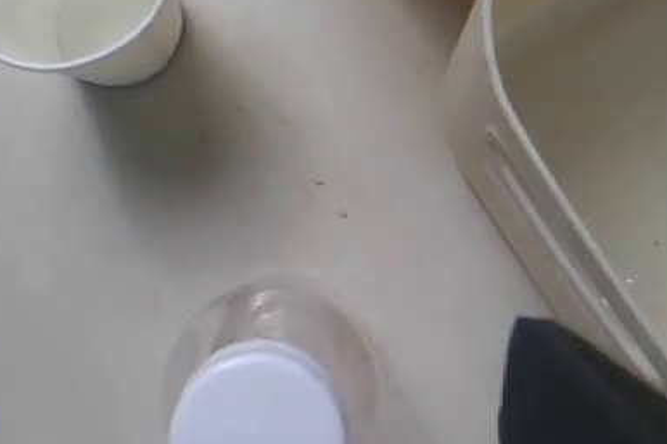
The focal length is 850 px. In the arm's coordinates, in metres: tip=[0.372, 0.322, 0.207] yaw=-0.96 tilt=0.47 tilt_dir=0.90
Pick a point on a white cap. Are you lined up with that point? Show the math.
White cap: pixel (254, 437)
Going straight down, the gripper lands at: (311, 281)
Error right in the image ≈ -0.006 m
Error up in the image ≈ -0.024 m
Image right, in the arm's axes = (cos(yaw), sin(yaw)) = (cos(-0.96), sin(-0.96)) = (0.574, -0.819)
Image up, in the arm's axes = (-sin(yaw), cos(yaw)) = (0.819, 0.574)
Move = error right × image right + error up × image up = -0.006 × (0.574, -0.819) + (-0.024) × (0.819, 0.574) = (-0.023, -0.009) m
Goal = tip + move = (0.372, 0.322) + (-0.023, -0.009) = (0.349, 0.313) m
Length of the move = √((-0.023)² + (-0.009)²) = 0.025 m
Lined up (within 0.02 m)? 0.025 ≥ 0.02, so no
